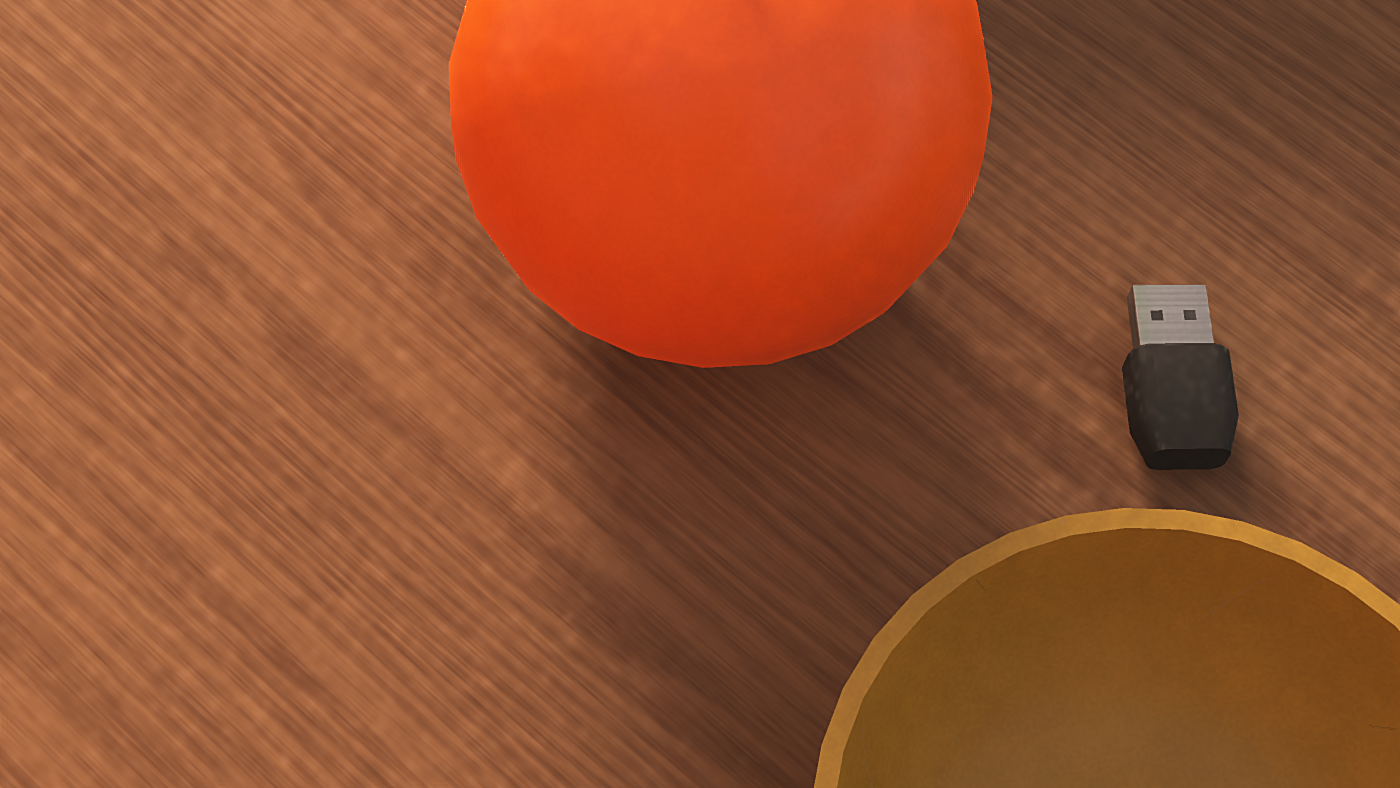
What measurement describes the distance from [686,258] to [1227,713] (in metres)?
0.10

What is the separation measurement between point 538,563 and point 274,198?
0.08m

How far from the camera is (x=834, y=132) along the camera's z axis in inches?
11.51

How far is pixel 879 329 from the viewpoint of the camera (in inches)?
13.92

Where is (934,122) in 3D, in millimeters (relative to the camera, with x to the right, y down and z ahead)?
(32, -37, 301)

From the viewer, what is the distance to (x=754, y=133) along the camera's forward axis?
0.29 m

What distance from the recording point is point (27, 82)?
369mm

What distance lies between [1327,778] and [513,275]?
0.15m

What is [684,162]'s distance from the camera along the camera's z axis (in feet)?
0.95

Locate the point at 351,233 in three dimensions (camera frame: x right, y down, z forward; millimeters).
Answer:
(-57, -26, 358)

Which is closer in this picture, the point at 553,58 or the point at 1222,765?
the point at 553,58

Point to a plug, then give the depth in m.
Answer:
[1178,380], 0.340 m

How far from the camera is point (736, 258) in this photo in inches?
11.70

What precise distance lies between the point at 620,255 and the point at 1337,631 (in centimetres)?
11.4

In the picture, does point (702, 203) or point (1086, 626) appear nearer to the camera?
point (702, 203)

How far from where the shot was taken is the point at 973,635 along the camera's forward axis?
312 mm

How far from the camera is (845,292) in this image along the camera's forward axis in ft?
1.01

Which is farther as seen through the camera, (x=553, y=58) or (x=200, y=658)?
(x=200, y=658)
